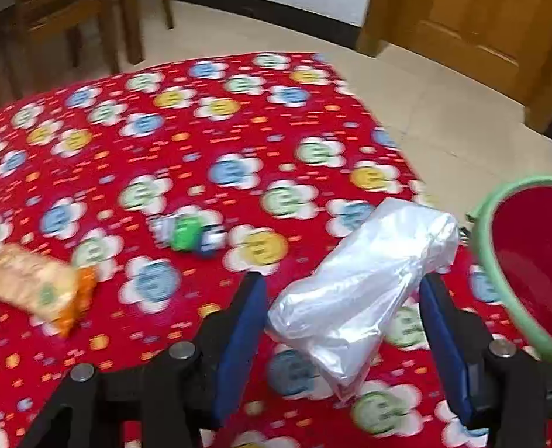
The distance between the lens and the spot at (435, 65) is 1.54 metres.
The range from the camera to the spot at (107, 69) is 1.37 metres.
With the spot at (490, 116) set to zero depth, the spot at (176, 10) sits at 0.45 metres.
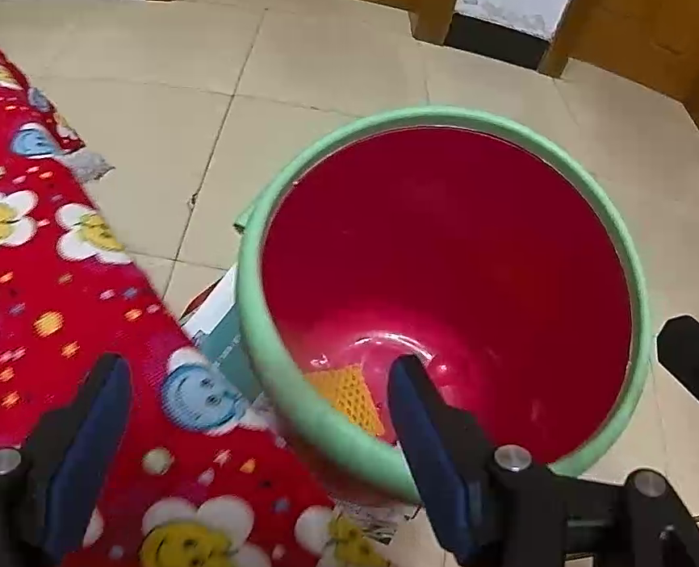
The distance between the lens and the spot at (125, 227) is 0.85 metres.
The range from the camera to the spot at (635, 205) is 1.21 metres.
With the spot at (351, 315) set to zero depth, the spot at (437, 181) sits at -0.12 metres.
